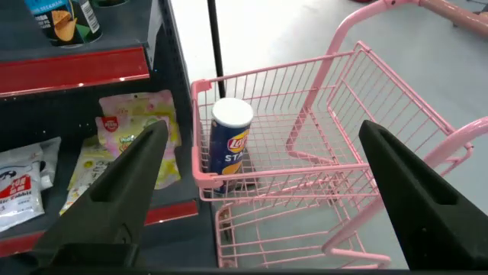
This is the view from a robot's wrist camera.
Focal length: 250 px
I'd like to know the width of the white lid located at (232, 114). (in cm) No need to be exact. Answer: 6
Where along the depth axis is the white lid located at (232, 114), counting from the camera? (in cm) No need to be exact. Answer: 39
